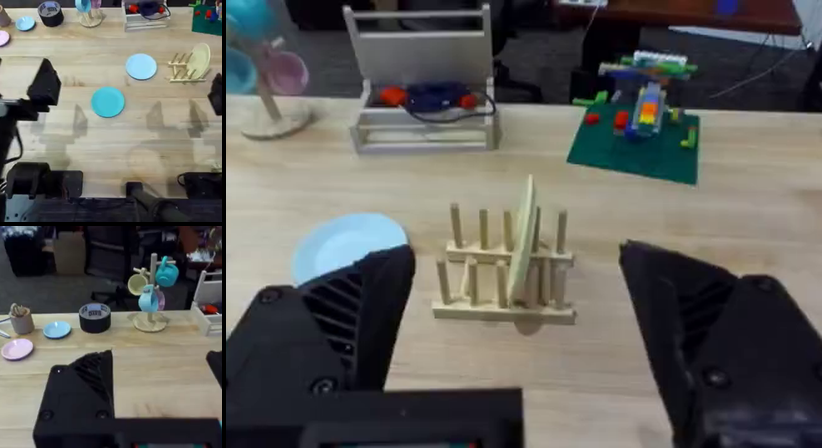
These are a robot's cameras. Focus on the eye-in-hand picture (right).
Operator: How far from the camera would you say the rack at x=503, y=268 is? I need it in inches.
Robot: ~17.8 in
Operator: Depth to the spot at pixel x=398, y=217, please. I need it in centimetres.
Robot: ~51.2 cm
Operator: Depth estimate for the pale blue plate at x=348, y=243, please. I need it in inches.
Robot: ~18.7 in
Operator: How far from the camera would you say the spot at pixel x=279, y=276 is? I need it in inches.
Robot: ~17.7 in
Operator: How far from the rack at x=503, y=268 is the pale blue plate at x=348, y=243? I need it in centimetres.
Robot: ~16.8 cm
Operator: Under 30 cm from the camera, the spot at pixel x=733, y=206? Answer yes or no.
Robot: No
